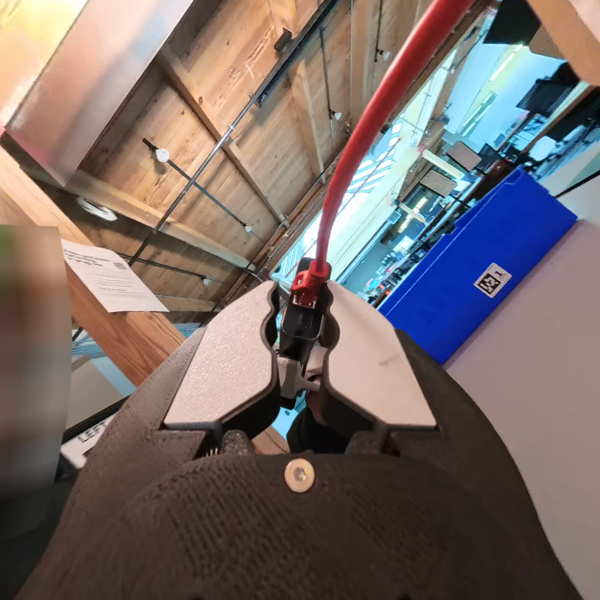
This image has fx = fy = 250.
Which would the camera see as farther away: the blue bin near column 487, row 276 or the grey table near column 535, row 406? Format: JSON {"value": "blue bin"}
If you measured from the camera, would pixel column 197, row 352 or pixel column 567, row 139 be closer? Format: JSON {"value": "pixel column 197, row 352"}
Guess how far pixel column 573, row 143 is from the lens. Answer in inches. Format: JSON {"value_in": 145.8}
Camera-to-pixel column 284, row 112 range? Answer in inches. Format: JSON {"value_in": 142.4}
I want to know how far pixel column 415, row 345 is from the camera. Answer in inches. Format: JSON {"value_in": 3.4}
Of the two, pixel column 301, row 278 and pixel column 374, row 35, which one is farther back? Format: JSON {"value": "pixel column 374, row 35"}
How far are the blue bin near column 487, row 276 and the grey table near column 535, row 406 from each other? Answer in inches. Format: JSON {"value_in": 8.4}
